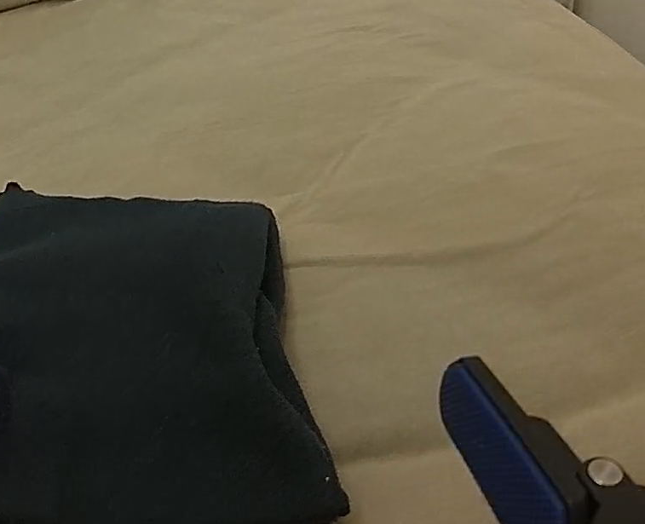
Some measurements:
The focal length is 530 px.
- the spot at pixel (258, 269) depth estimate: 12.6 in
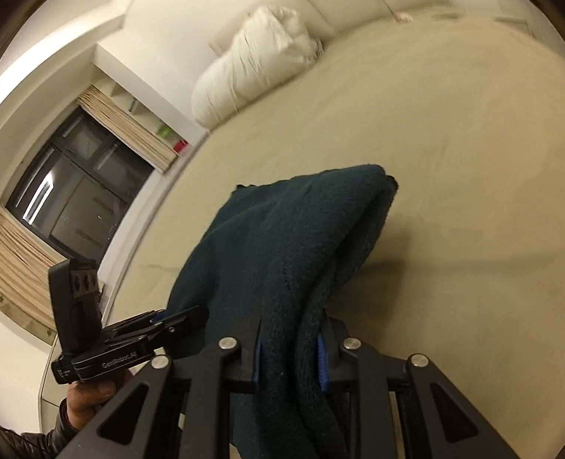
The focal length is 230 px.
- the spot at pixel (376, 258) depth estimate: 7.5 in
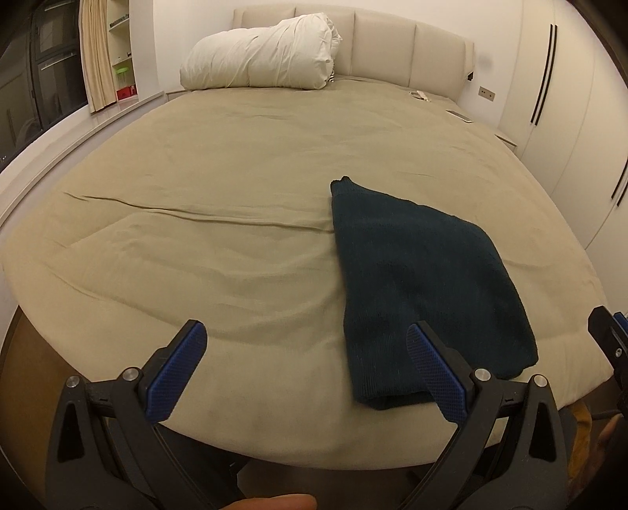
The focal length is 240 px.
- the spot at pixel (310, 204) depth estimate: 13.8 in
